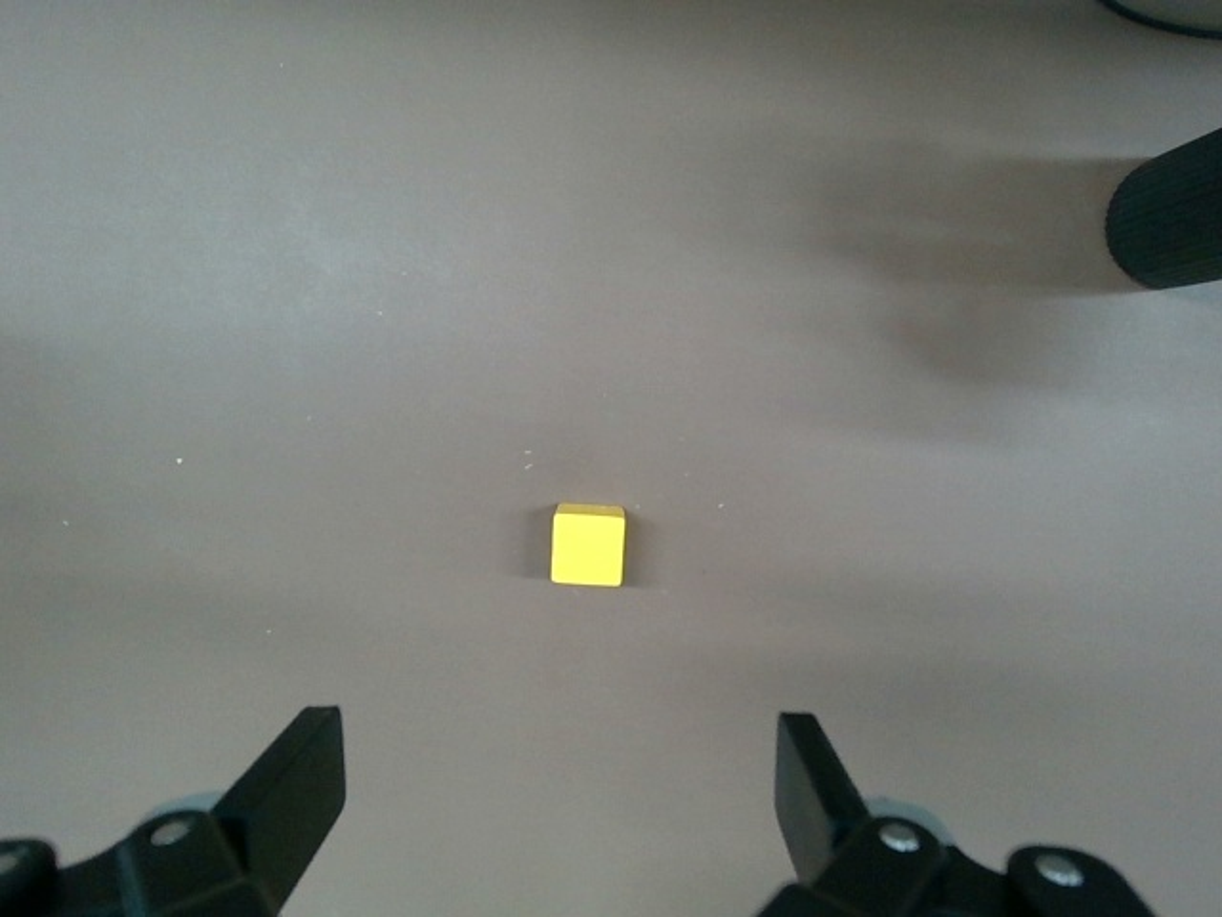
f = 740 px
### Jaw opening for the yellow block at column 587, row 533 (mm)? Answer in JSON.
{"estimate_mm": 49}

